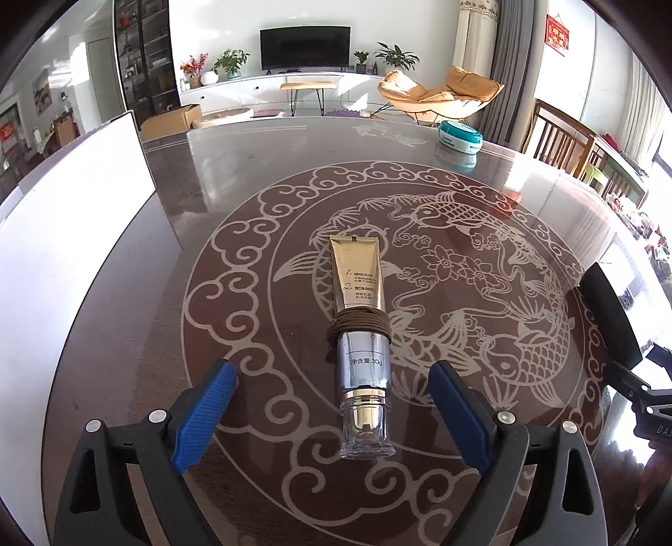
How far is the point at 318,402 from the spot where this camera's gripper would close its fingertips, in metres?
0.024

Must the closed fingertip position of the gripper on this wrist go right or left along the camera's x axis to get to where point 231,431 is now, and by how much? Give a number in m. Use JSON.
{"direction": "left", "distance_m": 0.047}

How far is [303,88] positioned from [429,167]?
2382mm

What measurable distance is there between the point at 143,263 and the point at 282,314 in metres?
0.133

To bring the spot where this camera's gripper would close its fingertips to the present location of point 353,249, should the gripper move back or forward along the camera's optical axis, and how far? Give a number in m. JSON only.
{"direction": "forward", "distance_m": 0.025}

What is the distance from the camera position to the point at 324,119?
0.386 meters

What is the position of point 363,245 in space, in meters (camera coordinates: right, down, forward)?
(0.021, -0.028, 0.158)

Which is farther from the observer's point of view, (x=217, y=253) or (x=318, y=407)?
(x=217, y=253)

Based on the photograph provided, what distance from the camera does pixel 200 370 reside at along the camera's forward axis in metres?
0.124

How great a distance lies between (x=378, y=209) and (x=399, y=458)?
186 millimetres

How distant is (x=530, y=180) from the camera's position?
0.308m

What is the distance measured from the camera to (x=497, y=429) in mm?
60

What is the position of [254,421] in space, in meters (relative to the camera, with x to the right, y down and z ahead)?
(-0.036, 0.063, 0.111)

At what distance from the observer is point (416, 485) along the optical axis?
0.301 feet

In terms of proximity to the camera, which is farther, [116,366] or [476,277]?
[476,277]

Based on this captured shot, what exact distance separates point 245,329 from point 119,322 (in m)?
0.100

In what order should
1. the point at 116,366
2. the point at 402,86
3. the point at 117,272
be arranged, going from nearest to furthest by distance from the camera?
the point at 116,366 → the point at 117,272 → the point at 402,86

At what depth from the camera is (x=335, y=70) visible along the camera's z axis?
198.6 cm

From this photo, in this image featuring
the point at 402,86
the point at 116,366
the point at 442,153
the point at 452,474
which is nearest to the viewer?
the point at 452,474

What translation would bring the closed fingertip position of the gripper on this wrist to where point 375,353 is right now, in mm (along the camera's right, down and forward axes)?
(20, -8, -24)

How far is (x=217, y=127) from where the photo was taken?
1.262ft

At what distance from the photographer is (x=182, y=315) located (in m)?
0.145

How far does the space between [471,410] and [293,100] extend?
9.340 ft

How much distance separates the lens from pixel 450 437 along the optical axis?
0.346ft

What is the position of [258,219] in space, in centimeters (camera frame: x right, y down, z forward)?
(-5.7, -5.8, 20.1)

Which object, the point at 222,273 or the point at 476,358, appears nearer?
the point at 476,358

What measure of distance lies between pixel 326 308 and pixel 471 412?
9.9cm
